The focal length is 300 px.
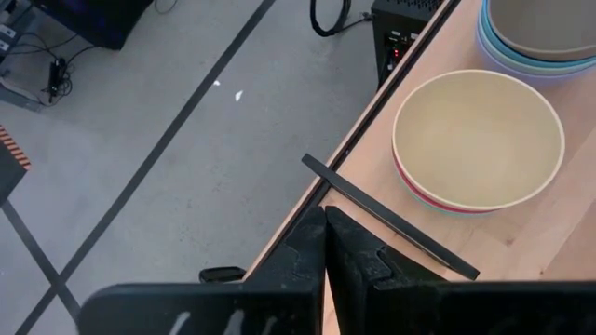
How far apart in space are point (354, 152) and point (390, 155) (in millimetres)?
54

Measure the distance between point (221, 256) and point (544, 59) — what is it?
1.366 metres

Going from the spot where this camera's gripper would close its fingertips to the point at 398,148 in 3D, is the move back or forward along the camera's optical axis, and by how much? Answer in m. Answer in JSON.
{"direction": "forward", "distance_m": 0.209}

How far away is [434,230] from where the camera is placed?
40.5cm

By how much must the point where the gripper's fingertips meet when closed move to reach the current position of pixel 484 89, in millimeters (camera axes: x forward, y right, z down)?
(210, 187, -106)

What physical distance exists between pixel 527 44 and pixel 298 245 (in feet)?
1.233

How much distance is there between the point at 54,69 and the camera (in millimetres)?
1999

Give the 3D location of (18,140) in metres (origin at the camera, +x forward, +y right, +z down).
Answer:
(1.993, -1.887, -0.206)

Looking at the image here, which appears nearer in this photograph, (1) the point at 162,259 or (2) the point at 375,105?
(2) the point at 375,105

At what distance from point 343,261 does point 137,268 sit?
1.732 metres

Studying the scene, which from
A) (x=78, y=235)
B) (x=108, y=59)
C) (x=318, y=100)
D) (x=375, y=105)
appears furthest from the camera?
(x=108, y=59)

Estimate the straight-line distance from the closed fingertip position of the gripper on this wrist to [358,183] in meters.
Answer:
0.344

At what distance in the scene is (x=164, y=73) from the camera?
5.808 feet

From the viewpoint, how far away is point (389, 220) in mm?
288

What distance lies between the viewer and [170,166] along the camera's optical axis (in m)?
1.605

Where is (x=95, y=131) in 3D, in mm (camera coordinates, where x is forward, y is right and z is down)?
(1819, -1248, -238)

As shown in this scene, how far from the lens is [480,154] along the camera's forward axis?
13.79 inches

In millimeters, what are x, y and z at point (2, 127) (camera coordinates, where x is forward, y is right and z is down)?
(2048, -2044, -294)

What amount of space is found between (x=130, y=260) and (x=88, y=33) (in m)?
1.352

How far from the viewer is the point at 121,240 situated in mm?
1582

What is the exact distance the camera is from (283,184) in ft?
4.616

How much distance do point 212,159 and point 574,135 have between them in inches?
55.03

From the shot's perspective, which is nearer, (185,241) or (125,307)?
(125,307)

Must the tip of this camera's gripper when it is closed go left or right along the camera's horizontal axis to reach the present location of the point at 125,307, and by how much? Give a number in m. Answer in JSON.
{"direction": "left", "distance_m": 0.031}

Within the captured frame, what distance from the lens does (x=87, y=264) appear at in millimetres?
1611

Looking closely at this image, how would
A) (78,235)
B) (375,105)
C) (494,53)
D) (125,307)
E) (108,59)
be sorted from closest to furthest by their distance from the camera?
(125,307) < (494,53) < (375,105) < (78,235) < (108,59)
